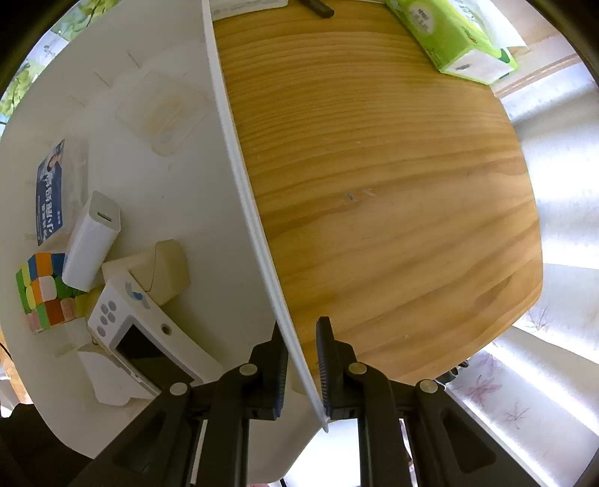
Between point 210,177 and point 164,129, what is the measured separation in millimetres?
137

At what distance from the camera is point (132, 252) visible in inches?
12.45

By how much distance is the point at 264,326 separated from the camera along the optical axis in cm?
36.2

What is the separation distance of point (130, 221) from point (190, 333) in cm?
21.8

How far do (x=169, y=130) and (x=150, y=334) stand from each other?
1.068 feet

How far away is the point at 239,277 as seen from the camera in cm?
34.7

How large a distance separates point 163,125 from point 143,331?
0.334 m

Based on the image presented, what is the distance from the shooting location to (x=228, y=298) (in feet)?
1.144

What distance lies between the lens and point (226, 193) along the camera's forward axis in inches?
12.94

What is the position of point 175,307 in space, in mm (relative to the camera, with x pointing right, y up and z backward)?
(-210, -74, -337)

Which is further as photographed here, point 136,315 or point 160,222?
point 160,222

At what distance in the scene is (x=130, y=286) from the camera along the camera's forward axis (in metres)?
0.250

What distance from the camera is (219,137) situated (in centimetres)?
31.5

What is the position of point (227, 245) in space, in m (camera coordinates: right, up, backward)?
(-0.116, 0.027, -0.339)

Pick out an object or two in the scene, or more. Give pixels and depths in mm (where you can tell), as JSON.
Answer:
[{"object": "blue card", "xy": [51, 191]}, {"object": "colour cube", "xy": [43, 292]}, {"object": "green tissue pack", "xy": [453, 41]}, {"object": "white power bank", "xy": [92, 240]}, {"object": "beige box", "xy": [157, 270], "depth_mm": 272}]

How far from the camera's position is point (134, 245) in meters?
0.316
